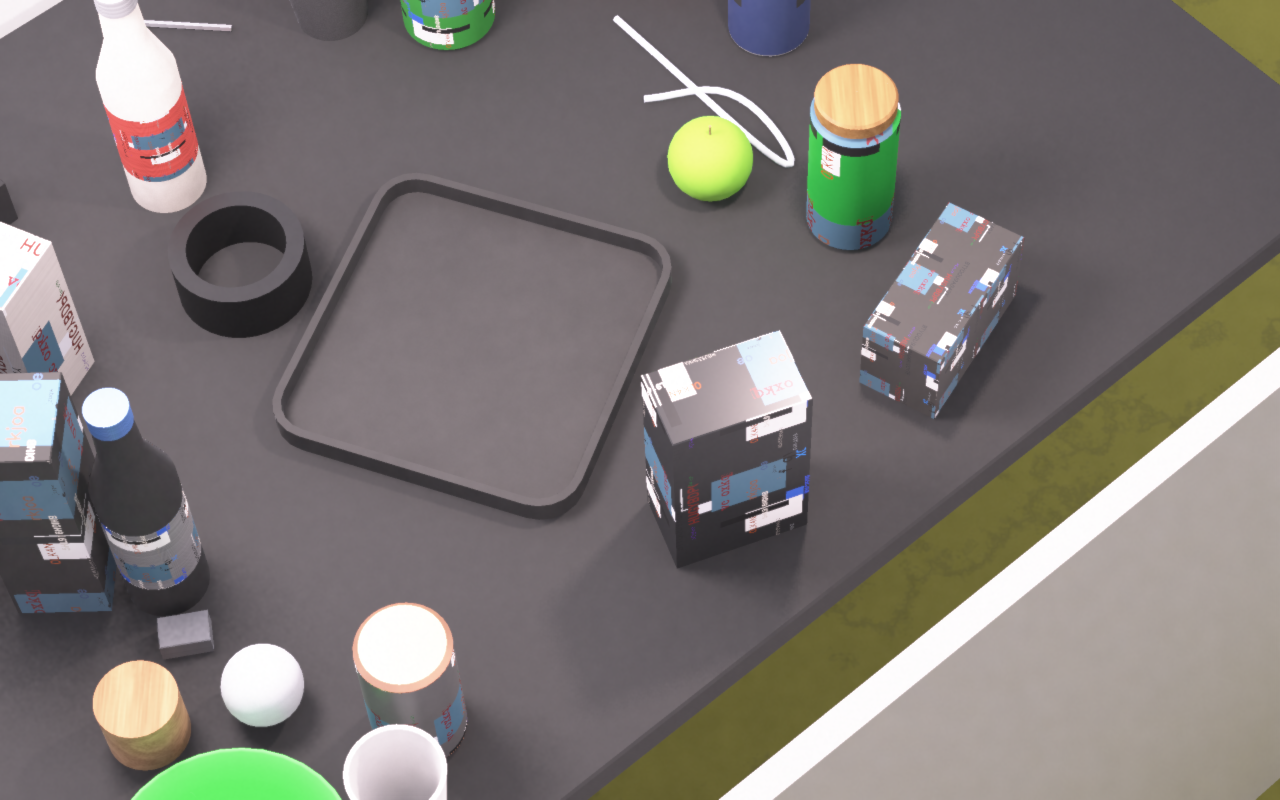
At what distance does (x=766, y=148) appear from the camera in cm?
213.0

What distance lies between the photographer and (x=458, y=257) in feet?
6.839

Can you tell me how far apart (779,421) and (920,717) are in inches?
10.10

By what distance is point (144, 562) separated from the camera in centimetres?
186.1

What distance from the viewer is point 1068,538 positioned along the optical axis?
64.89 inches

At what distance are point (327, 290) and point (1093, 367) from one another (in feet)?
1.895

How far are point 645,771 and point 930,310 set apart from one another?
0.773 meters

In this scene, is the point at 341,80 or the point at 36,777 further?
the point at 341,80

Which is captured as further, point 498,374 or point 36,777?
point 498,374

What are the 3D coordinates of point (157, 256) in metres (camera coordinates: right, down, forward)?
(-0.373, -0.111, 2.097)

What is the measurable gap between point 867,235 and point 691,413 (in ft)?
1.051

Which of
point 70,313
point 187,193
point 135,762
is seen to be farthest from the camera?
point 187,193

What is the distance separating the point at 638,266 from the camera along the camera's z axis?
2075mm

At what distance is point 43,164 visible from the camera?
2.148m

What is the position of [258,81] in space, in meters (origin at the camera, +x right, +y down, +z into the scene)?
(-0.308, -0.257, 2.187)

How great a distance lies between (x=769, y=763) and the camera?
1.574m

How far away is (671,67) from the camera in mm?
2176
